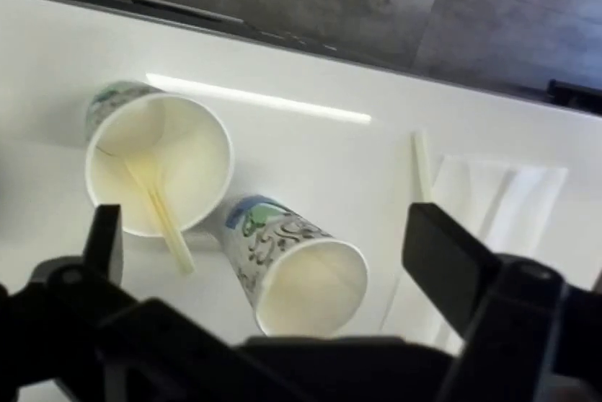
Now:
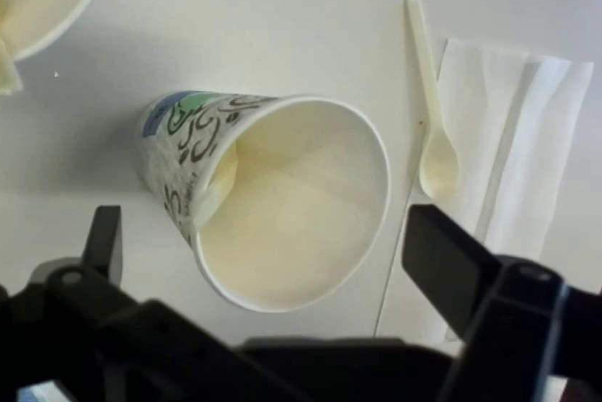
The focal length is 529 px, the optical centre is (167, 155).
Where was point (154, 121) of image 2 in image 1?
[234, 219]
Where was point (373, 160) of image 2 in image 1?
[360, 271]
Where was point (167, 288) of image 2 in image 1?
[231, 312]
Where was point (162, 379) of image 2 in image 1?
on the gripper
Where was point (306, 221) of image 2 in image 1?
[321, 293]
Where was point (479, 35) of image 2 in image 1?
[469, 153]
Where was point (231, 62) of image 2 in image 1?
[285, 175]
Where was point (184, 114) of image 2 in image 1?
[253, 224]
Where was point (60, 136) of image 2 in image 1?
hidden
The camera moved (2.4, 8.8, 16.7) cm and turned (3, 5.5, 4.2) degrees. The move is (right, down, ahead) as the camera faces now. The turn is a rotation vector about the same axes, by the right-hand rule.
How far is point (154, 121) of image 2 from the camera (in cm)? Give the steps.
Same point in image 1: (234, 219)
Lens distortion: small
Without the rotation = (234, 219) rotated by (-3, -5.5, -4.2) degrees = (189, 243)
Parallax in y = 243 − 121 = 122 px
Pixels from centre = 243 − 155 = 88 px
Depth = (focal length × move down − pixels from centre × move ahead) / parallax = (529 × 8.8 − 88 × 16.7) / 122 = (4655.2 − 1469.6) / 122 = 3185.6 / 122 = 26.1 cm
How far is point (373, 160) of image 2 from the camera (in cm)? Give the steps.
Same point in image 1: (360, 271)
Lens distortion: small
Without the rotation = (360, 271) rotated by (-3, -5.5, -4.2) degrees = (315, 284)
Parallax in y = 284 − 160 = 124 px
Pixels from centre = 284 − 155 = 129 px
Depth = (focal length × move down − pixels from centre × move ahead) / parallax = (529 × 8.8 − 129 × 16.7) / 124 = (4655.2 − 2154.3) / 124 = 2500.9 / 124 = 20.2 cm
